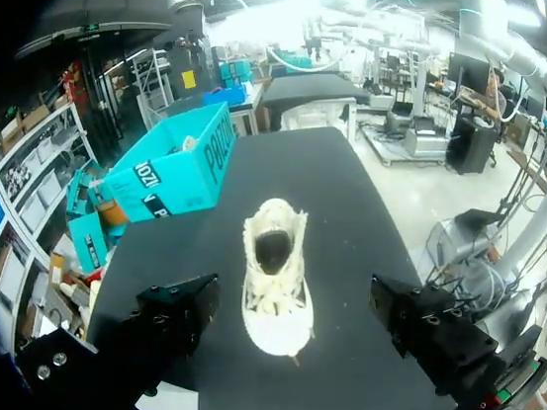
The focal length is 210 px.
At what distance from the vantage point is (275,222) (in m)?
0.32

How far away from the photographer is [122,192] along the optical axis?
1.415ft

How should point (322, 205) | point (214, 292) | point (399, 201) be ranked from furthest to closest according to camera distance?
1. point (399, 201)
2. point (322, 205)
3. point (214, 292)

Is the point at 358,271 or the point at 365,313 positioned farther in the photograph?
the point at 358,271

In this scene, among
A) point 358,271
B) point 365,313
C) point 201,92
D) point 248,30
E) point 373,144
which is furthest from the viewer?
point 248,30

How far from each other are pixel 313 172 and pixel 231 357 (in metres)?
0.45

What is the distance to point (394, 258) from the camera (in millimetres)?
309

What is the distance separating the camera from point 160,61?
10.104ft

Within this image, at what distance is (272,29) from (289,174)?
4.58 m

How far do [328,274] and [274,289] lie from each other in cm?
12.1

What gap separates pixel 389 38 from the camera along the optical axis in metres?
1.04

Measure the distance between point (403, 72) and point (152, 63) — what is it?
4.62m

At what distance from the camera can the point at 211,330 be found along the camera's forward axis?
0.897 ft

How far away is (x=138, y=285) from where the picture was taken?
0.35 m

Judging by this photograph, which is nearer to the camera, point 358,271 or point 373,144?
point 358,271

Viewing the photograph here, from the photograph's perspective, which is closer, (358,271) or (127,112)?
(358,271)

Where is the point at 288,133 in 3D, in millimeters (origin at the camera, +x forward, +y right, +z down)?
(737, 51, -262)

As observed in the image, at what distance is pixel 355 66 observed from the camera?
2933 mm

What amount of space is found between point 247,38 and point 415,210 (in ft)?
15.07

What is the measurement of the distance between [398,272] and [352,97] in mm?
1210

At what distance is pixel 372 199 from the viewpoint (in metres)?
0.42

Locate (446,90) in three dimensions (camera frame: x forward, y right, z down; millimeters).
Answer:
(1316, 1708, -1182)

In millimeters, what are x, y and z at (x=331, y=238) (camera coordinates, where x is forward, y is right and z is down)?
(367, 106, 62)
